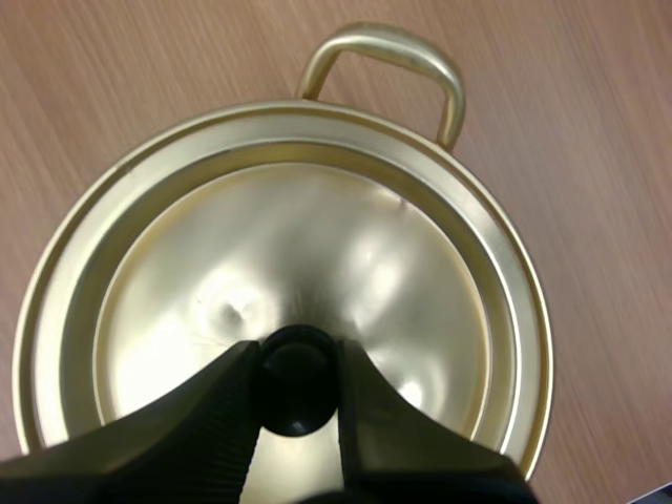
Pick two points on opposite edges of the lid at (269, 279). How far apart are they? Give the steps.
Actual size ≈ 17.2 cm
Edges: (37, 268), (542, 294)
Apparent size = √((542 − 37)² + (294 − 268)²) = 506 px
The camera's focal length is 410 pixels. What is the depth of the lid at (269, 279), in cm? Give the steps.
Distance = focal length × actual size / apparent size = 410 × 17.2 / 506 = 13.9 cm
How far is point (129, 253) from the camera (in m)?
0.144
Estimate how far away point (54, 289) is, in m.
0.134
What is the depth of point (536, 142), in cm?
21.2
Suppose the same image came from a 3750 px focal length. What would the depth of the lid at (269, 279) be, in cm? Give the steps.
Distance = focal length × actual size / apparent size = 3750 × 17.2 / 506 = 127.5 cm
